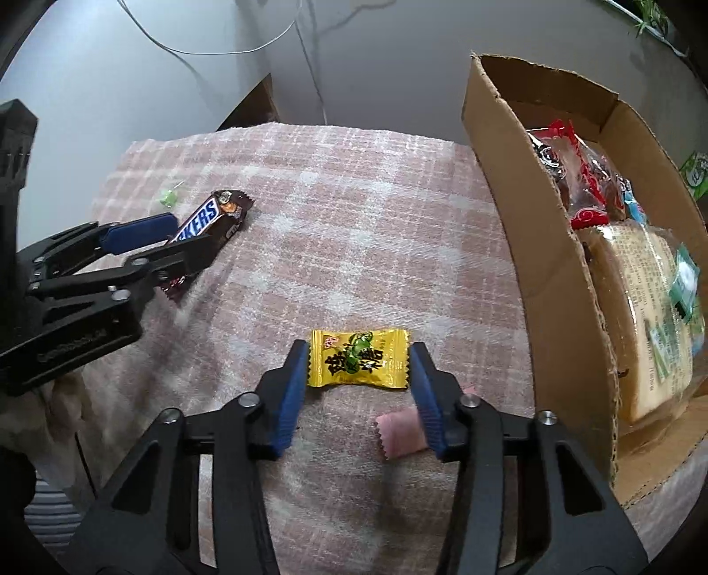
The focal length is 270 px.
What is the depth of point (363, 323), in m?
0.13
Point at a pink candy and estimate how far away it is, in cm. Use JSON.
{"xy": [401, 431], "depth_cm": 10.9}
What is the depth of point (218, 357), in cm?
13.3
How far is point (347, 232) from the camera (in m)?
0.15
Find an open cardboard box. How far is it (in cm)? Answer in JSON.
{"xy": [544, 248], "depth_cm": 9.4}
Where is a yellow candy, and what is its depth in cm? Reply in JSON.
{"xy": [359, 359], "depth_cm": 11.7}
